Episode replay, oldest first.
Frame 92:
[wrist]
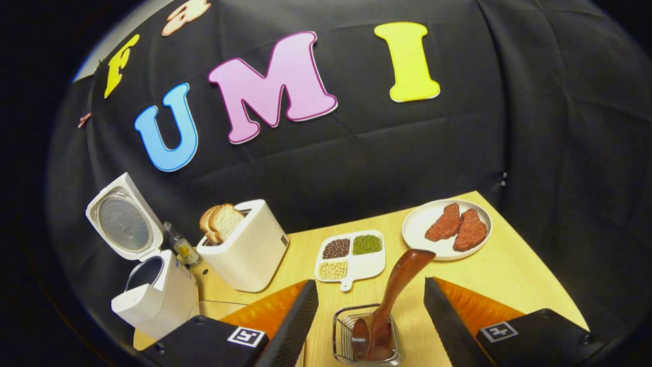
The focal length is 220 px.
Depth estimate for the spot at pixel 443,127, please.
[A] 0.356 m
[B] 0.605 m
B
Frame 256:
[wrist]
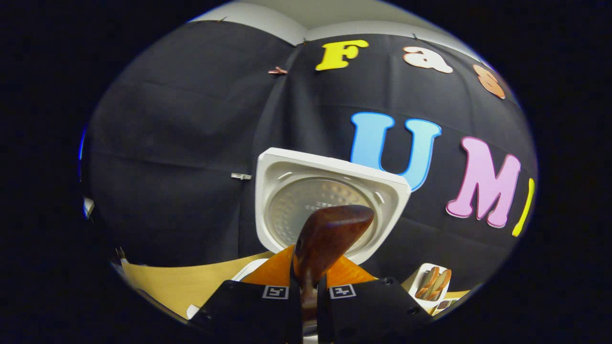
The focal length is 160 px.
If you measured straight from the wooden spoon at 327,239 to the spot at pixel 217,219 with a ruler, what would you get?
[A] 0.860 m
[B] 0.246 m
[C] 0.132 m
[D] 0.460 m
A
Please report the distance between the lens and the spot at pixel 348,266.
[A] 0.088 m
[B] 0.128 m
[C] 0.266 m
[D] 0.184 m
A
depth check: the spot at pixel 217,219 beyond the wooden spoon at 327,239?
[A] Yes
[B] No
A
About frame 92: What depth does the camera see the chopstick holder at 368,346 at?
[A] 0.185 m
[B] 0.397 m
A
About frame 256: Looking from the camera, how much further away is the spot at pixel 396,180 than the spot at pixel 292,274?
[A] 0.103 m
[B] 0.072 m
A
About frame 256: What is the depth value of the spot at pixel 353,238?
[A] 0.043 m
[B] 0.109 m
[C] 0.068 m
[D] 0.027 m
C
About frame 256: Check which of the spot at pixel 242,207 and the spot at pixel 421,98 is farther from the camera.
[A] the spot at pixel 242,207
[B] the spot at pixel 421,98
A
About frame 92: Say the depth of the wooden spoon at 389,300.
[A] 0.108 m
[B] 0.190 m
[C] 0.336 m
B
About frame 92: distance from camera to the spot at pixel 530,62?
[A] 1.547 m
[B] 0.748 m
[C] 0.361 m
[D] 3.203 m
C
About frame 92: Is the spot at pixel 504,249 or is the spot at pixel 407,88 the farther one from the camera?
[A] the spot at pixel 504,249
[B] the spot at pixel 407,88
B
